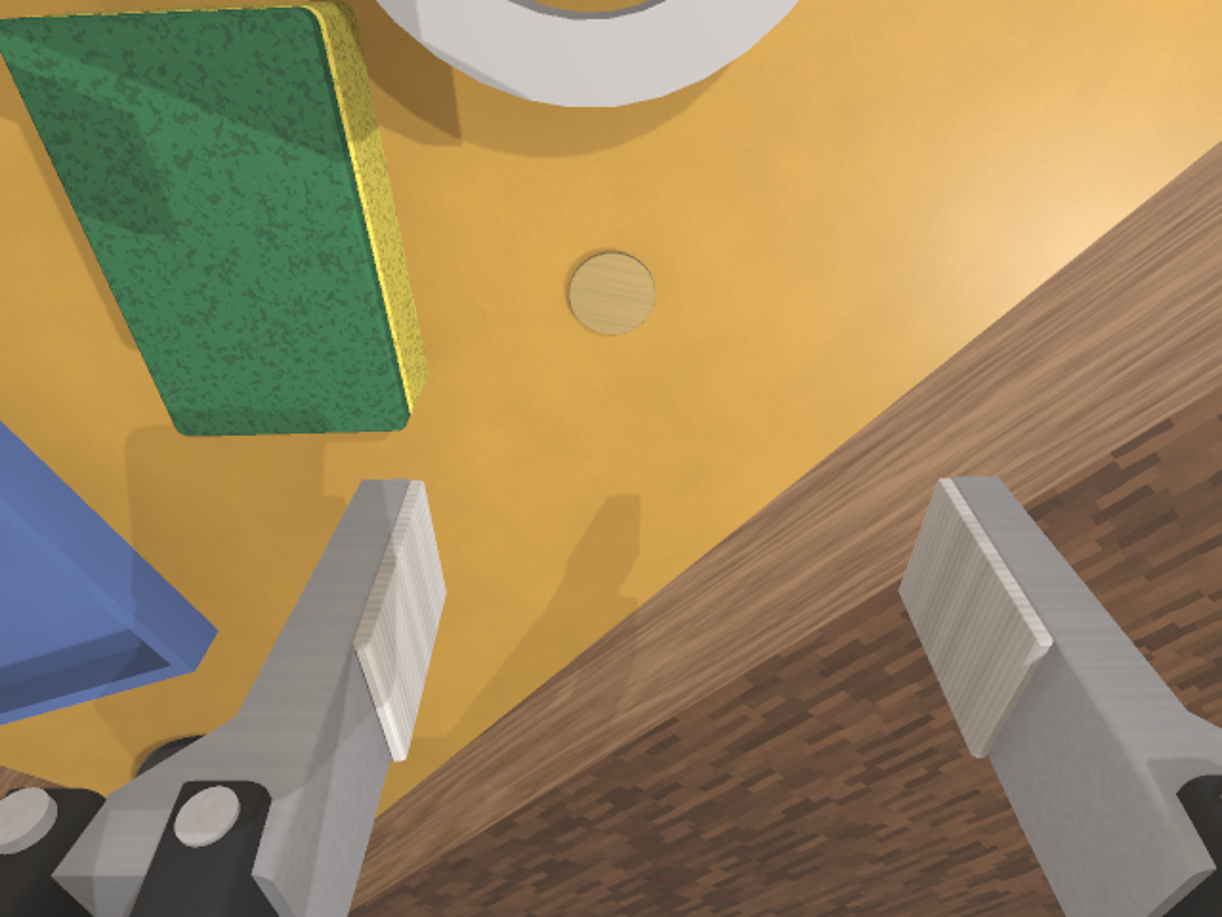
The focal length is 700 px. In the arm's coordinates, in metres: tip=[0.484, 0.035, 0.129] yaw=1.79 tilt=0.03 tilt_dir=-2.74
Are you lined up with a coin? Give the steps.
Coin: pixel (611, 293)
Where the gripper would land: (645, 274)
Error right in the picture ≈ -0.008 m
Error up in the picture ≈ -0.005 m
Picture right, in the arm's axes = (cos(yaw), sin(yaw)) = (cos(1.79), sin(1.79)) = (-0.217, 0.976)
Picture up, in the arm's axes = (-sin(yaw), cos(yaw)) = (-0.976, -0.217)
Move = error right * picture right + error up * picture up = -0.008 * (-0.217, 0.976) + (-0.005) * (-0.976, -0.217) = (0.007, -0.007) m
New position = tip + move = (0.484, 0.035) + (0.007, -0.007) = (0.491, 0.028) m
Length of the move = sqrt(0.007^2 + (-0.007)^2) = 0.010 m
Lined up (within 0.02 m)? 0.010 < 0.02, so yes
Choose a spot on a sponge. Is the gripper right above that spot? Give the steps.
Sponge: pixel (233, 207)
Where the gripper would land: (645, 274)
Error right in the picture ≈ -0.090 m
Error up in the picture ≈ 0.025 m
Picture right, in the arm's axes = (cos(yaw), sin(yaw)) = (cos(1.79), sin(1.79)) = (-0.217, 0.976)
Picture up, in the arm's axes = (-sin(yaw), cos(yaw)) = (-0.976, -0.217)
Move = error right * picture right + error up * picture up = -0.090 * (-0.217, 0.976) + 0.025 * (-0.976, -0.217) = (-0.005, -0.093) m
New position = tip + move = (0.484, 0.035) + (-0.005, -0.093) = (0.479, -0.058) m
Length of the move = sqrt((-0.005)^2 + (-0.093)^2) = 0.093 m
Lined up (within 0.02 m)? 0.093 >= 0.02, so no
